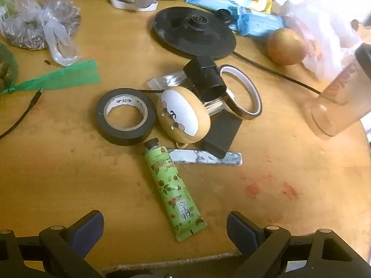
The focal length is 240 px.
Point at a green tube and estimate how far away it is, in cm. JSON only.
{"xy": [172, 190], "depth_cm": 24.3}
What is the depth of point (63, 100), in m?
0.284
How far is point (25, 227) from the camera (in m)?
0.218
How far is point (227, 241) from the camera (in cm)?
25.5
